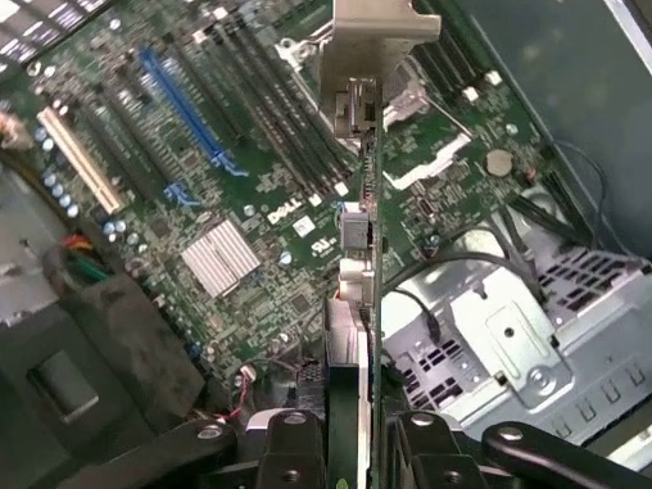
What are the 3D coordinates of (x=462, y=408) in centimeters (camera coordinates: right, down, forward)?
(8.4, 10.0, 31.2)

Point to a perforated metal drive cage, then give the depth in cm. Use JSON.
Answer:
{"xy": [519, 335], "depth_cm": 30.7}

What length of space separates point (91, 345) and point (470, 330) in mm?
213

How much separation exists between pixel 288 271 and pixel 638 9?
264mm

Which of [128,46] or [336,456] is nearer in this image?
[336,456]

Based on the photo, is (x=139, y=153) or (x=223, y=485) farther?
(x=139, y=153)

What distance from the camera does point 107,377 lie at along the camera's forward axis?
0.857 feet

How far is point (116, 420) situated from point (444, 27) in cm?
33.2

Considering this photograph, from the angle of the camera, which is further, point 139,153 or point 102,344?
point 139,153

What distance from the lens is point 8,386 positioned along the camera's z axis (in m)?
0.232

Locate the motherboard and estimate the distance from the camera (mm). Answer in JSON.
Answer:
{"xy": [236, 170], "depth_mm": 369}

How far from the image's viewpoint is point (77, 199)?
0.367m

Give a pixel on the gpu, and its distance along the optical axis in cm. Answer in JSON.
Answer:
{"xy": [349, 349], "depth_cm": 13.7}

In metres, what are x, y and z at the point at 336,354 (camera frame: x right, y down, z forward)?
(0.003, 0.029, 0.136)

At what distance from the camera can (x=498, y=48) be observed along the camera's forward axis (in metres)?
0.355

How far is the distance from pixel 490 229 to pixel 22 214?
33.3 centimetres

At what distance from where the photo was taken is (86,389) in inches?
9.95

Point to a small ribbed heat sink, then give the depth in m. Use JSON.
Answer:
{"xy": [220, 258], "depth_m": 0.370}

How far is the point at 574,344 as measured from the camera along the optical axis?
31.0 cm

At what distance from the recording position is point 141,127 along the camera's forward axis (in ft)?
1.198

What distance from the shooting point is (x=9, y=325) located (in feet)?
0.813
